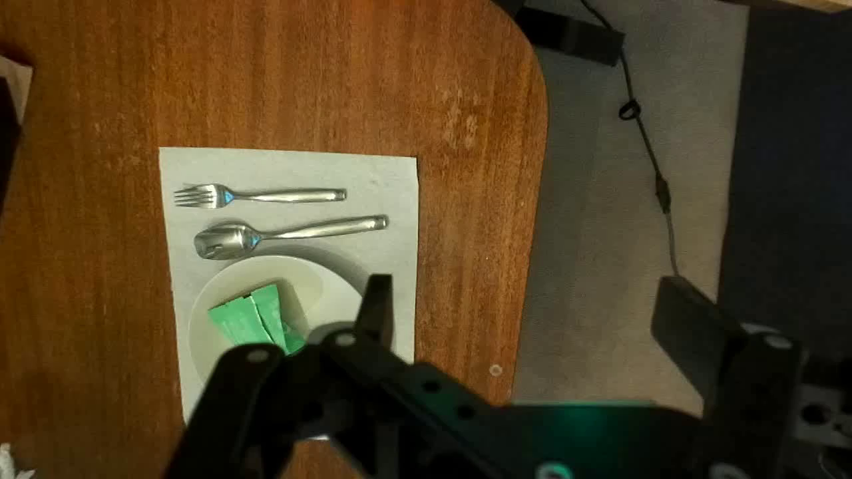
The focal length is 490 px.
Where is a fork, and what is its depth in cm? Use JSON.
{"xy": [211, 195], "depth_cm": 53.2}
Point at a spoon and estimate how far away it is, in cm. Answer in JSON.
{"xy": [226, 241], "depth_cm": 53.5}
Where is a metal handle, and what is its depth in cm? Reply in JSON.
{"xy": [368, 223], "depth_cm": 52.8}
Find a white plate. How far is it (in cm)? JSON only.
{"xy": [321, 300], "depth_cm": 54.9}
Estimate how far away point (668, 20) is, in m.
1.148
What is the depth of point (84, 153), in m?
0.532
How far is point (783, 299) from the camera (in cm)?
118.7
